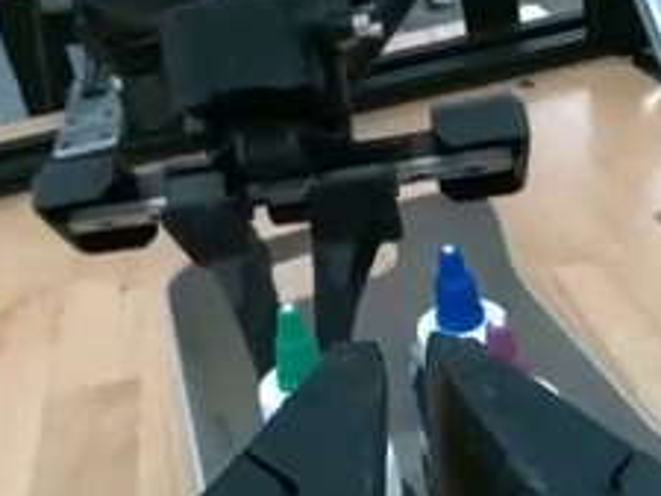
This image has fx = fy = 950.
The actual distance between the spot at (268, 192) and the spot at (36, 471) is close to 0.176 m.
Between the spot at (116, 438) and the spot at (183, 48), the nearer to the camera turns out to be the spot at (183, 48).
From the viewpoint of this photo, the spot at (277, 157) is 0.340 m away.
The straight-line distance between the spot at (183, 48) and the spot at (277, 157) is 0.057 m.
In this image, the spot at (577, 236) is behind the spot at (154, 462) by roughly 0.101 m.
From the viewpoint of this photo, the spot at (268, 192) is 0.349 m away.
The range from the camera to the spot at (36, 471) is 0.422 m.
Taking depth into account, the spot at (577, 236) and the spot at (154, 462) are 0.252 m apart.
